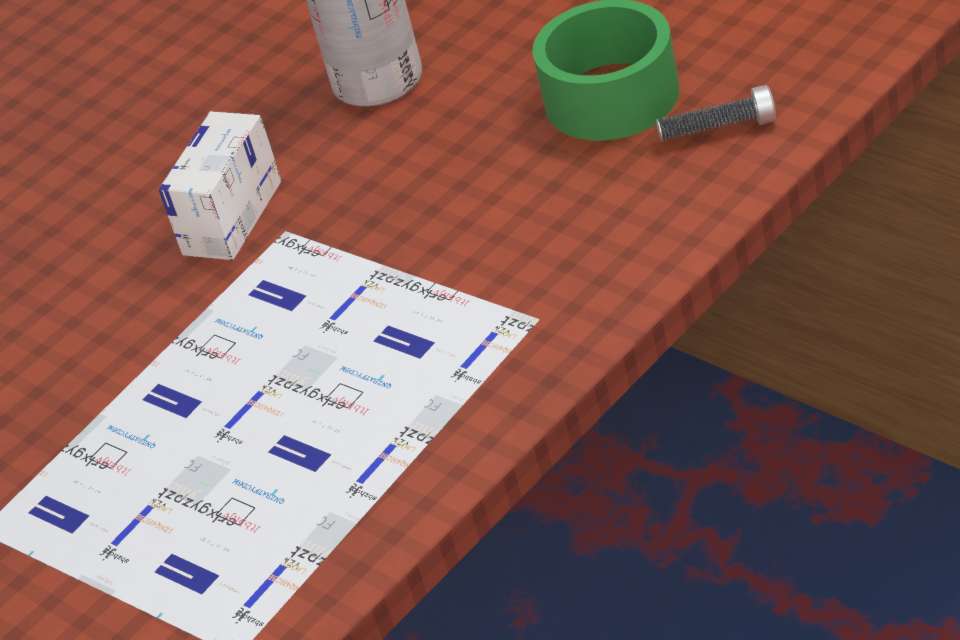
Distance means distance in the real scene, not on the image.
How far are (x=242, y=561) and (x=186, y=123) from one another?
43.8cm

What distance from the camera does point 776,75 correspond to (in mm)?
1597

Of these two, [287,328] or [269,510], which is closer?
[269,510]

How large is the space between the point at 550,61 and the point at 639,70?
0.079 m

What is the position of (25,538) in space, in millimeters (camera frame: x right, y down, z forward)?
(-271, 130, 1409)

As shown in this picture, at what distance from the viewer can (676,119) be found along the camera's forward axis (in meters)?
1.553

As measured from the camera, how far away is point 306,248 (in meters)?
1.558

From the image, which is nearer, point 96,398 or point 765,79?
point 96,398

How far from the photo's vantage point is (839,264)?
2178mm

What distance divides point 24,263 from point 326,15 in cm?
26.6

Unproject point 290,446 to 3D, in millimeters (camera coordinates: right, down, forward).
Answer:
(-114, 76, 1423)

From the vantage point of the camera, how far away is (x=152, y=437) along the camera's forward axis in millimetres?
1452

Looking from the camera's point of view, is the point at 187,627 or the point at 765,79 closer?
the point at 187,627

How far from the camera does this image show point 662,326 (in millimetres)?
1449

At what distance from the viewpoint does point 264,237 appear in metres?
1.576

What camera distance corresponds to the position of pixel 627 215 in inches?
59.83

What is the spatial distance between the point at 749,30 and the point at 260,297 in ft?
1.293
